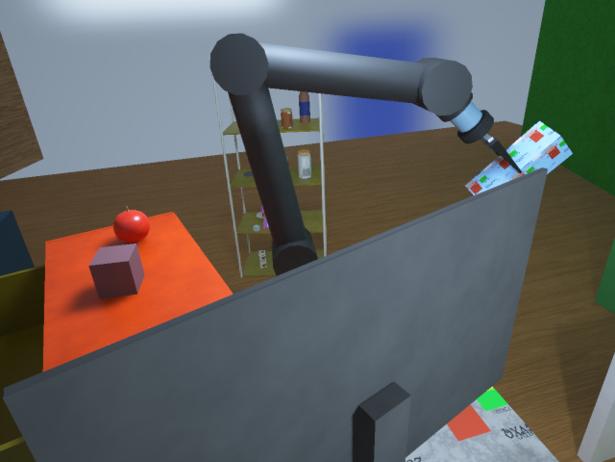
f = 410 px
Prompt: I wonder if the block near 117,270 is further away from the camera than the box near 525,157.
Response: No

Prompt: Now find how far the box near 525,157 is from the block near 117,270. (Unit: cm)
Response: 86.4 centimetres

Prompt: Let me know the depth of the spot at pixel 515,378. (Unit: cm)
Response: 173.5 centimetres

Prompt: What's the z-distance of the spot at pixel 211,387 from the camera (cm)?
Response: 31.9 centimetres

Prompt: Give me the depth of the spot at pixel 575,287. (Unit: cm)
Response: 229.5 centimetres

